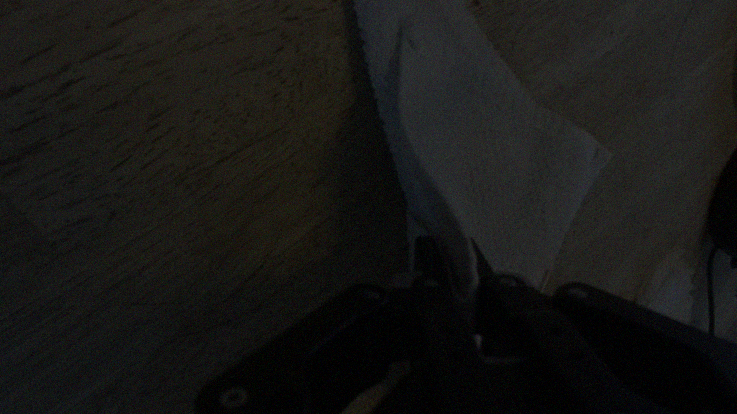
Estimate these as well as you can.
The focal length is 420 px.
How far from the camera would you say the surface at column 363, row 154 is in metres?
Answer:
0.190 metres
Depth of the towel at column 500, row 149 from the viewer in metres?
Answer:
0.227 metres
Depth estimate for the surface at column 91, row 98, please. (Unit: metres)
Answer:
0.130 metres
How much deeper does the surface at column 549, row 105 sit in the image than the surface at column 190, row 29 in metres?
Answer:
0.114 metres
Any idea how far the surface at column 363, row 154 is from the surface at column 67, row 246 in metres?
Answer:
0.115 metres
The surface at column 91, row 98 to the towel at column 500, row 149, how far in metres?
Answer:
0.183 metres
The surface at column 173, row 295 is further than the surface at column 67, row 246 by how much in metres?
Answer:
0.023 metres
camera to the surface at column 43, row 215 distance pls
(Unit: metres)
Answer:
0.131 metres
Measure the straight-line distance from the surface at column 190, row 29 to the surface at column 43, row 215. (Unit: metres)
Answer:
0.075 metres
